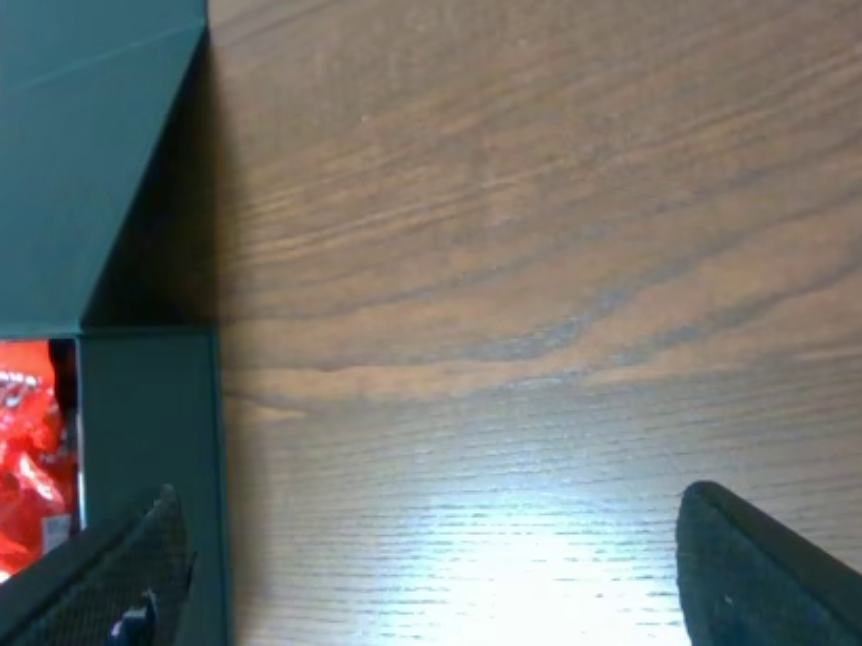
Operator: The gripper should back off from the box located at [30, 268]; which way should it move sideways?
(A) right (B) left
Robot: (A)
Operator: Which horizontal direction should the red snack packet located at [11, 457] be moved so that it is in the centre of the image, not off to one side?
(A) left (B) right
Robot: (B)
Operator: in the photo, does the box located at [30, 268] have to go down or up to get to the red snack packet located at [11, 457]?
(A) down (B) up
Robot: (A)
